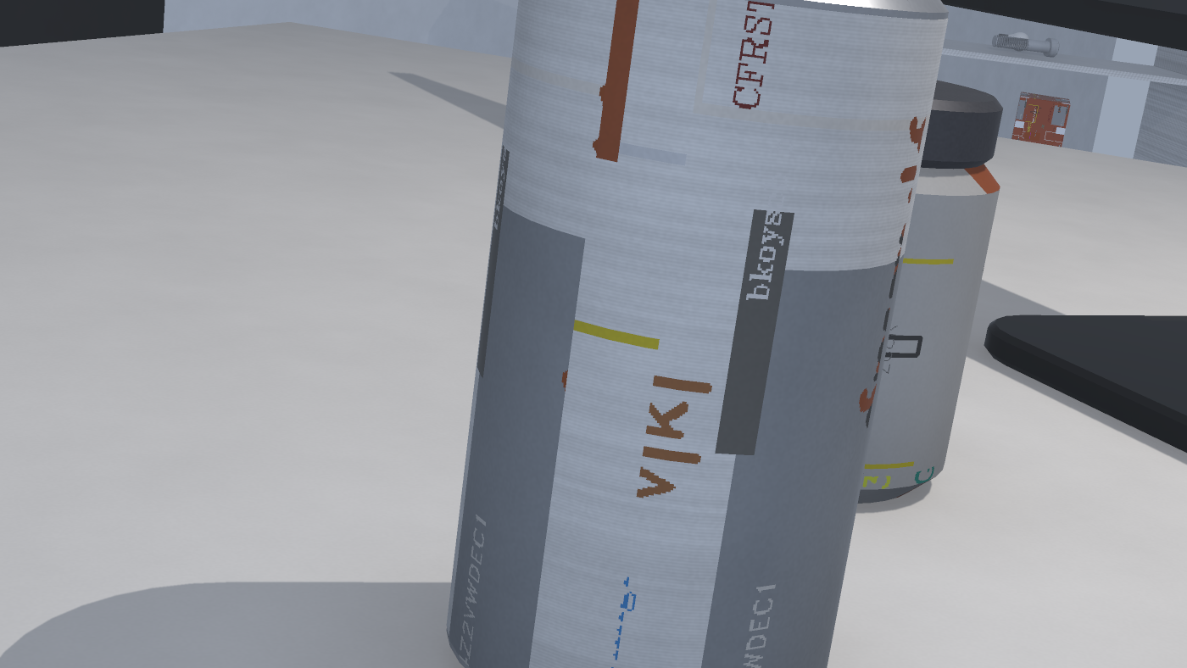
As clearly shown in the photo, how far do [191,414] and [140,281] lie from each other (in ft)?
0.38

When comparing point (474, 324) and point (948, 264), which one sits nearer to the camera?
point (948, 264)

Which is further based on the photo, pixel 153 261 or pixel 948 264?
pixel 153 261

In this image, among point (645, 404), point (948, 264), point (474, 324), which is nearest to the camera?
point (645, 404)

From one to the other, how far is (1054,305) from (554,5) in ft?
1.39

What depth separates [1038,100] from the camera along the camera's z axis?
6.952ft

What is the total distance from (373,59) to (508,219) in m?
0.87

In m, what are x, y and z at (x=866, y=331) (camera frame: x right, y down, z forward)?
(0.041, 0.000, 0.241)

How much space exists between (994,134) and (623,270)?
0.16 m

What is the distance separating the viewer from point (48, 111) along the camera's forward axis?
2.395ft

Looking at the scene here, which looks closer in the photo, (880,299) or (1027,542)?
(880,299)

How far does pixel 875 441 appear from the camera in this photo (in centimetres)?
36.0

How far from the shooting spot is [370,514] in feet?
1.07

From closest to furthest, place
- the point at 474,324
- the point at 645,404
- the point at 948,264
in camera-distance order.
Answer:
the point at 645,404 < the point at 948,264 < the point at 474,324

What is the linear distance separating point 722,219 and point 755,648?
0.225ft

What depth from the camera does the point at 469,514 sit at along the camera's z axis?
25.9cm

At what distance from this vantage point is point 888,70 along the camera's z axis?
226mm

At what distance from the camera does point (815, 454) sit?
0.788 feet

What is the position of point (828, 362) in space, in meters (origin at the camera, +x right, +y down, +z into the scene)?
(0.035, 0.004, 0.236)

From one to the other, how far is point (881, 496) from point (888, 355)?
0.119ft

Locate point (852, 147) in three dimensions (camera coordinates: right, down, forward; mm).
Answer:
(37, -27, 226)

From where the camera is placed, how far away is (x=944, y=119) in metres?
0.34

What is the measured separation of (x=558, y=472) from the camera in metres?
0.24
